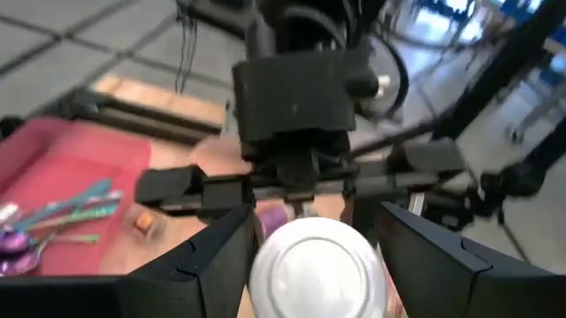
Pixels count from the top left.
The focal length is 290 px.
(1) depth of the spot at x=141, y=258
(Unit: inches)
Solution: 16.4
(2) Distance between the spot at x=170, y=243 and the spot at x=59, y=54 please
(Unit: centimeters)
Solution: 230.1
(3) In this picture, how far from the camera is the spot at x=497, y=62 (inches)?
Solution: 18.8
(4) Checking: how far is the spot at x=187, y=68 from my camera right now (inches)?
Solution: 94.6
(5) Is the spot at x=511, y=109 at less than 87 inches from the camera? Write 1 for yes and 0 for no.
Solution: 0
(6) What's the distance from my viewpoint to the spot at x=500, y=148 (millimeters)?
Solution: 3165
